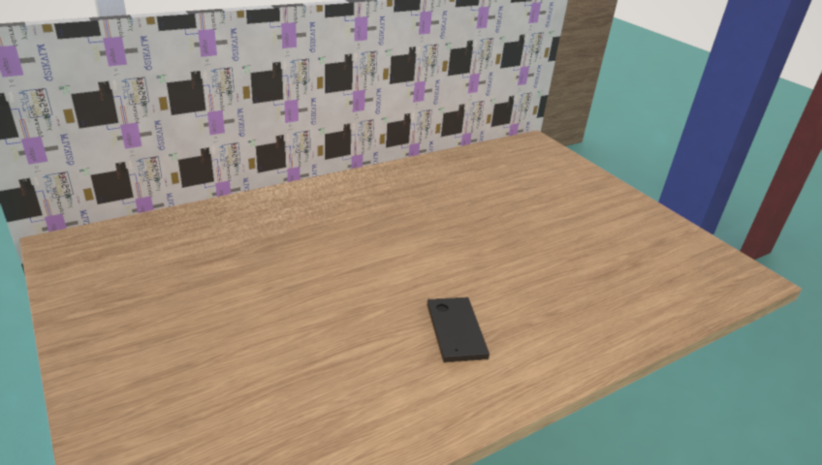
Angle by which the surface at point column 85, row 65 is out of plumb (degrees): 0
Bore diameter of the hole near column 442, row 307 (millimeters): 21
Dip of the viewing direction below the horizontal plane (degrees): 34
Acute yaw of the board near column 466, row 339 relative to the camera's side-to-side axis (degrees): 80
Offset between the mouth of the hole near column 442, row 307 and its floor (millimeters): 5
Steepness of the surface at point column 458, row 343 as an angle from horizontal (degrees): 0
